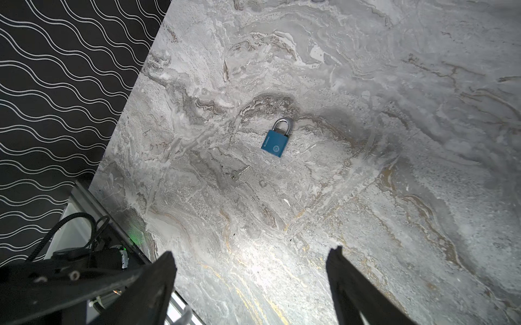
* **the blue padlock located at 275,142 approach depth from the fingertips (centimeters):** 22.3
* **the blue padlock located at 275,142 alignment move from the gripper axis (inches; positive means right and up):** 1.7, -1.1
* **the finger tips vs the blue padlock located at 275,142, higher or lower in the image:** lower
